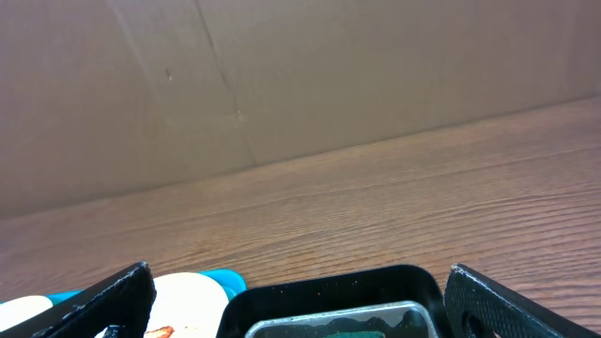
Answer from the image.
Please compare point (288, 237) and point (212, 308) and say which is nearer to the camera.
point (212, 308)
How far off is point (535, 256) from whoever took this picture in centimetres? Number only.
28.9
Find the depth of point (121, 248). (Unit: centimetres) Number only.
50.2
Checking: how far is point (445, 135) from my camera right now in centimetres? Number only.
56.2
